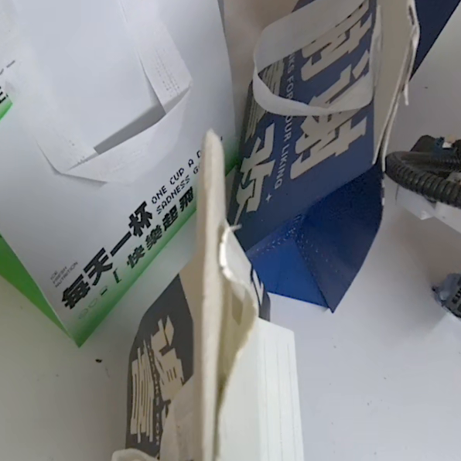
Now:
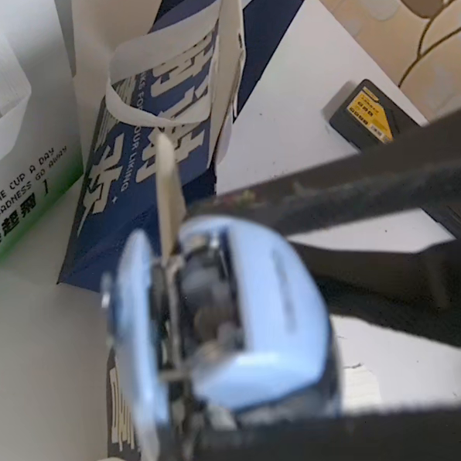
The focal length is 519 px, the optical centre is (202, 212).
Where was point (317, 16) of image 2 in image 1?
out of view
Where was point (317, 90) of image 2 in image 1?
out of view
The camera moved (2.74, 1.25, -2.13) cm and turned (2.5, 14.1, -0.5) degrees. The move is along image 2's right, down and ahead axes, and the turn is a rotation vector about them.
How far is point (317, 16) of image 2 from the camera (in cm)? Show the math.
Match in image 1: out of view, so can't triangulate
Depth ≈ 74.1 cm
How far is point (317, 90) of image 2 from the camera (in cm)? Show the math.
Match in image 1: out of view, so can't triangulate
Depth ≈ 66.4 cm
